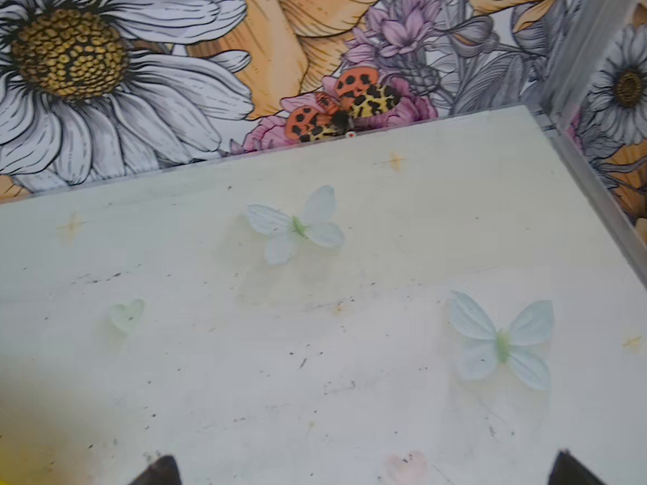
Depth of the point at x=558, y=149 from the viewer in inches? Answer in a sentence.
Answer:
The picture puts the point at x=558, y=149 at a depth of 18.5 inches.
Depth of the point at x=271, y=286 from the viewer in inches? Answer in a sentence.
Answer:
The picture puts the point at x=271, y=286 at a depth of 15.3 inches.
Depth of the point at x=67, y=478 from the viewer in inches? Answer in a sentence.
Answer:
The picture puts the point at x=67, y=478 at a depth of 12.6 inches.
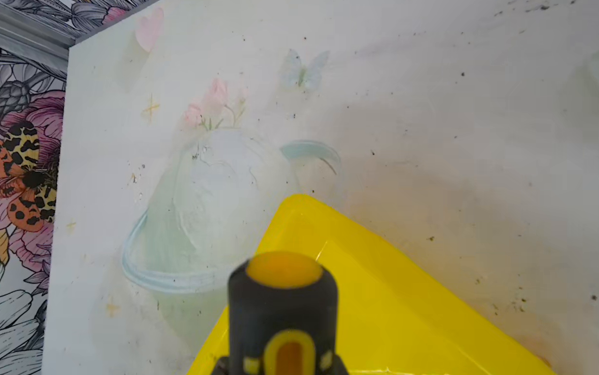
Depth of the point at x=37, y=270 from the viewer in inches? Answer in a sentence.
Answer:
The picture puts the point at x=37, y=270 at a depth of 18.9 inches.
Depth of the point at x=416, y=200 from the viewer in inches? Answer in a sentence.
Answer:
The picture puts the point at x=416, y=200 at a depth of 9.0 inches.
Depth of the point at x=73, y=41 from the viewer in inches? Answer in a sentence.
Answer:
The picture puts the point at x=73, y=41 at a depth of 18.4 inches.
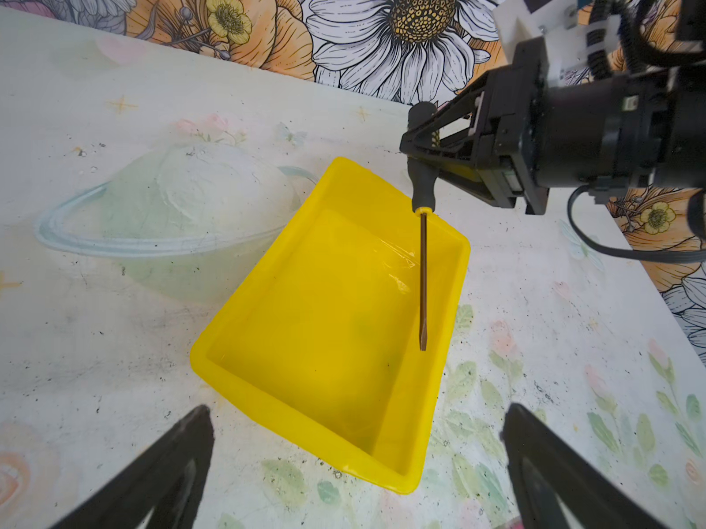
Depth of the point at x=519, y=461 from the viewer in inches? Answer in a sentence.
Answer:
The picture puts the point at x=519, y=461 at a depth of 3.5 inches.
Depth of the point at x=701, y=389 from the viewer in inches? Answer in a sentence.
Answer:
The picture puts the point at x=701, y=389 at a depth of 17.7 inches.
Depth of the point at x=183, y=285 from the viewer in inches? Answer in a sentence.
Answer:
The picture puts the point at x=183, y=285 at a depth of 11.1 inches.
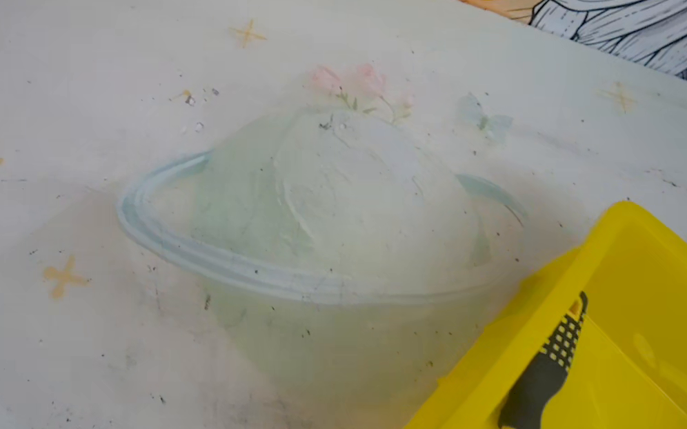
Depth of the point at x=432, y=382 from the viewer in inches? Answer in a sentence.
Answer:
The picture puts the point at x=432, y=382 at a depth of 10.6 inches.
Depth of the point at x=23, y=345 from the viewer in inches? Answer in a sentence.
Answer:
The picture puts the point at x=23, y=345 at a depth of 8.1 inches.
Depth of the point at x=402, y=225 from the viewer in inches? Answer in a sentence.
Answer:
The picture puts the point at x=402, y=225 at a depth of 12.3 inches.
